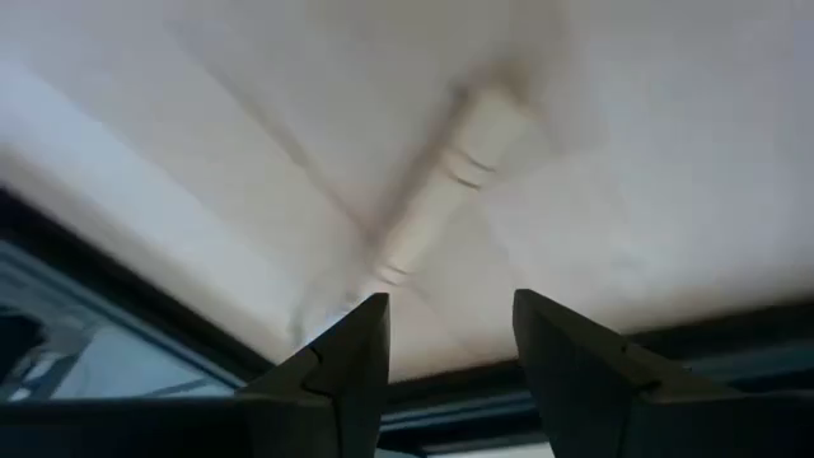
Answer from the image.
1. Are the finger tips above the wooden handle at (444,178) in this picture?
No.
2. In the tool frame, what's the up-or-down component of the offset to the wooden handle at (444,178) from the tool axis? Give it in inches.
Up 0.8 inches.
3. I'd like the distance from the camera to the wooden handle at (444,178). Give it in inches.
6.1 inches.
